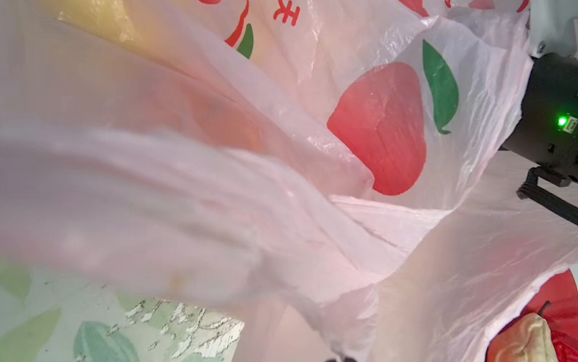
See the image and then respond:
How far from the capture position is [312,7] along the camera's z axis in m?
0.204

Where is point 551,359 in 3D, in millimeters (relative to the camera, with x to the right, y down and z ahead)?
(255, 161, 283)

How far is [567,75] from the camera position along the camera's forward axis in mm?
135

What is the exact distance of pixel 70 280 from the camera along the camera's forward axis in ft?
0.618

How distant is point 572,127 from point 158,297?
0.229m

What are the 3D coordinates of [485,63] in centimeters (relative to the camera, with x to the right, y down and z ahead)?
(9.4, -5.2, 14.5)

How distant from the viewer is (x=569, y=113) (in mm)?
132

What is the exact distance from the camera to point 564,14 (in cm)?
14.4

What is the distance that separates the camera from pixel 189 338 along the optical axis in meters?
0.207

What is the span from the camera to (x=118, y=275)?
7.67 inches

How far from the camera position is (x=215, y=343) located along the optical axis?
0.696 ft

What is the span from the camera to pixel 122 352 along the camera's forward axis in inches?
7.55

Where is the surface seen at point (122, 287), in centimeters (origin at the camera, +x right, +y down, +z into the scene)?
(-8.8, 5.4, 19.7)
